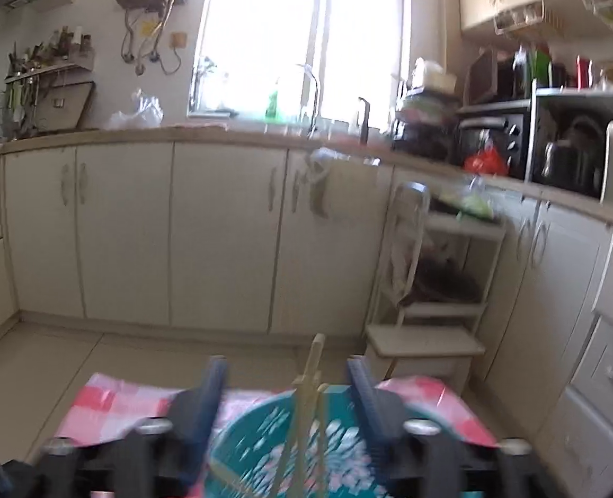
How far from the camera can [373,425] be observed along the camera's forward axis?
0.077 m

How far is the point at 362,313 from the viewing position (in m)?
1.237

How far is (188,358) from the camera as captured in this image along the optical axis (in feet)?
3.516

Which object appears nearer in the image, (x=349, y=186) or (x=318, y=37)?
(x=349, y=186)

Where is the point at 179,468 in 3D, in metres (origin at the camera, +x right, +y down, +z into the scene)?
(-0.030, 0.052, 0.060)

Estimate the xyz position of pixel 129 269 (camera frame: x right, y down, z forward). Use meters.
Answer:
(-0.631, 0.064, 1.046)

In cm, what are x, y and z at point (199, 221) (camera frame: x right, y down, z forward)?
(-35.4, -9.7, 104.5)

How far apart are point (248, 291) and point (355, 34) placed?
148.8 centimetres

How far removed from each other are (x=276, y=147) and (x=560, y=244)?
0.934m

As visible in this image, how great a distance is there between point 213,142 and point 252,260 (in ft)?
1.374

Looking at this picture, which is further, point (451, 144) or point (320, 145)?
point (451, 144)

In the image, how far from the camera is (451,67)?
4.857ft

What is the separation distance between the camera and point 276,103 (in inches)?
59.78

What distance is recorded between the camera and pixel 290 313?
1.193 metres

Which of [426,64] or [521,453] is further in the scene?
[426,64]

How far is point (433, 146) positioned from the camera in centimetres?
144.3

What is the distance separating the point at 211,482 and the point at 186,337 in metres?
1.156

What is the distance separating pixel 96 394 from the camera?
0.300 metres

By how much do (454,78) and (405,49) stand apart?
389 millimetres

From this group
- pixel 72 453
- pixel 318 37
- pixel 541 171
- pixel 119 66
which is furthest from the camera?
pixel 318 37

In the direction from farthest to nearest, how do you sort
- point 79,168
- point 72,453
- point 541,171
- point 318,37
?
point 318,37
point 541,171
point 79,168
point 72,453

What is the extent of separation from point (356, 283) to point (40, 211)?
1.237m

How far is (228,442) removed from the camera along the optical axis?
0.432ft
